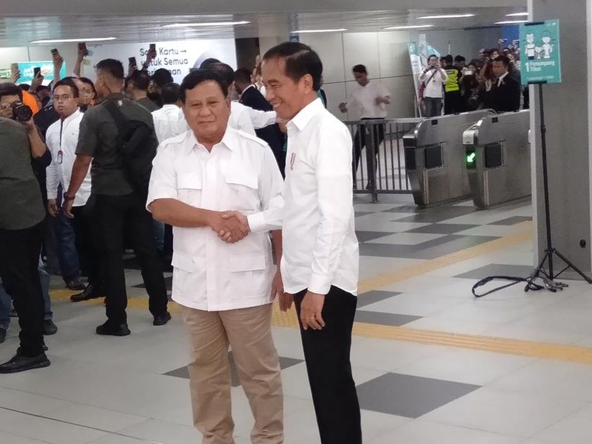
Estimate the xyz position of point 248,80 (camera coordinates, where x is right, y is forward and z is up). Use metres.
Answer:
(-0.46, 9.09, 1.36)

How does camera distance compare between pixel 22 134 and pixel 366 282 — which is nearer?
pixel 22 134

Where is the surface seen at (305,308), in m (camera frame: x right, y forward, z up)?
(0.03, 3.11, -0.28)

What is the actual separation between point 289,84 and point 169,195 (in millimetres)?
776

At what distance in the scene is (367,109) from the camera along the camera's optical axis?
14.4 m

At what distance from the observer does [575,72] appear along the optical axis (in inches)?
267

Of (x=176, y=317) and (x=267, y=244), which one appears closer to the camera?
(x=267, y=244)

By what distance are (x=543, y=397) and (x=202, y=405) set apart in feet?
5.78

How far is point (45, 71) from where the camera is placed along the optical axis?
1503cm

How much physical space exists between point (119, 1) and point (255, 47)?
39.5 feet

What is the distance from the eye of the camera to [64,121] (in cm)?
768

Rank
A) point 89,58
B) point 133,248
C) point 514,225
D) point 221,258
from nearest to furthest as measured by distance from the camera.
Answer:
point 221,258, point 133,248, point 514,225, point 89,58

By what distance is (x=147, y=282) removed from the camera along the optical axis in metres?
6.64

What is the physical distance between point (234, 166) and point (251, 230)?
0.27 meters

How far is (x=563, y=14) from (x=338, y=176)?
171 inches

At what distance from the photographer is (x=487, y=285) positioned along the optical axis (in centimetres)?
703

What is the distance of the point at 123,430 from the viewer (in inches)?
178

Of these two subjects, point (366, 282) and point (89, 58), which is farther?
point (89, 58)

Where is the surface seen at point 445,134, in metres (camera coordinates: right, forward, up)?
(1.84, 11.61, 1.08)

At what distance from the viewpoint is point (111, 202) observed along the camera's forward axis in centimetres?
638

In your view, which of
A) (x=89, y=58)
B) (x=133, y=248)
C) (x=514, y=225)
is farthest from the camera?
(x=89, y=58)

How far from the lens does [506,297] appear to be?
21.8 feet

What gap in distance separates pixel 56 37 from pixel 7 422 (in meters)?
6.22
